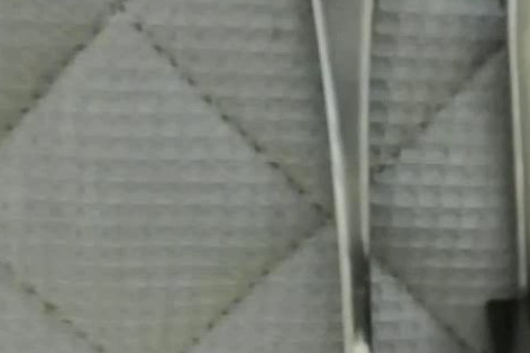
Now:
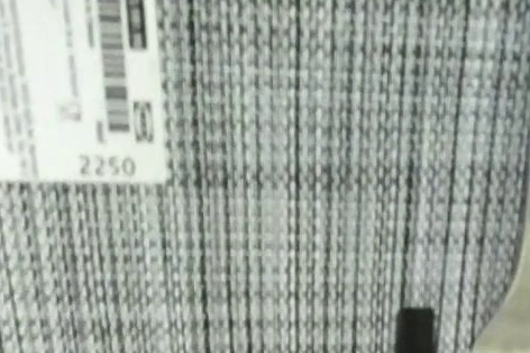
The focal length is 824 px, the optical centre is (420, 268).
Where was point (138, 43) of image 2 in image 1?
out of view
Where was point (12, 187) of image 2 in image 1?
out of view
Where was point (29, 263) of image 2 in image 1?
out of view
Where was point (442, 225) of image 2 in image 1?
out of view
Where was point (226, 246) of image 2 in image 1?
out of view
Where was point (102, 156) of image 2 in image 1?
out of view
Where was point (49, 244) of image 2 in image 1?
out of view
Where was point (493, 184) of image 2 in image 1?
out of view
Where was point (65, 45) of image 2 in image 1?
out of view
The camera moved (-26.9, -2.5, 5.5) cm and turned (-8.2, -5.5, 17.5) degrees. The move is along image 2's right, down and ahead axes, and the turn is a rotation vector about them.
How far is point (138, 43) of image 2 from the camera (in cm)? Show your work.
In image 1: out of view, so can't triangulate
Depth by eye: about 16.9 cm
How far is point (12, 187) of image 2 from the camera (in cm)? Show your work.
In image 1: out of view, so can't triangulate
Depth by eye: about 17.9 cm
